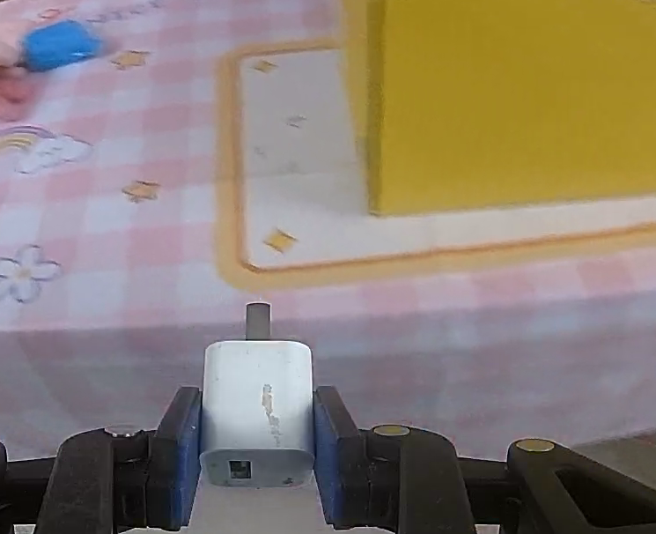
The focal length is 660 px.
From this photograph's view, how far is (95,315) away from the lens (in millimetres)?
271

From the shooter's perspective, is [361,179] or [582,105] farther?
[361,179]

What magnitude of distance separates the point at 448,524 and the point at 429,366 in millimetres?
225

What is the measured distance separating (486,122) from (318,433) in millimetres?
187

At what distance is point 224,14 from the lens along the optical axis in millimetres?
443

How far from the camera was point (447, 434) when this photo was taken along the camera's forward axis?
1.121 feet

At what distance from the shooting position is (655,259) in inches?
11.24

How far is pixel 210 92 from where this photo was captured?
0.377 metres

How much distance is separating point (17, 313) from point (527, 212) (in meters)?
0.240

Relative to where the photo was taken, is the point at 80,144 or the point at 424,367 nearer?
the point at 424,367

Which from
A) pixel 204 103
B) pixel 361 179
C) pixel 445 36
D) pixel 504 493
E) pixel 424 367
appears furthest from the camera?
pixel 204 103

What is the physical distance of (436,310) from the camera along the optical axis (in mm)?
272

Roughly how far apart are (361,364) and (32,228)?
175 millimetres

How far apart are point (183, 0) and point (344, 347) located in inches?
12.69

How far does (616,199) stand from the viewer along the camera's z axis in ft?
1.015

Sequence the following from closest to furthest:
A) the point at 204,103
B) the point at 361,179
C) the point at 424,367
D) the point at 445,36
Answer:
the point at 445,36 → the point at 424,367 → the point at 361,179 → the point at 204,103

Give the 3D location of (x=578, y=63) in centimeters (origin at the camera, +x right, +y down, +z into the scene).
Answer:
(10.3, -8.1, 24.5)

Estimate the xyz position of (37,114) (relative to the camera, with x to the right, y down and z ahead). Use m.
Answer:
(-0.179, -0.094, 0.373)

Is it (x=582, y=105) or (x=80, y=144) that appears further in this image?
(x=80, y=144)

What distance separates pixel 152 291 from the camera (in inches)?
10.99

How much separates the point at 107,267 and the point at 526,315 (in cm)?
18.8

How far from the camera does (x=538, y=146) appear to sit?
27.9 cm

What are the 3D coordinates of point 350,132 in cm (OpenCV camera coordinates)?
(1.3, -7.2, 34.8)
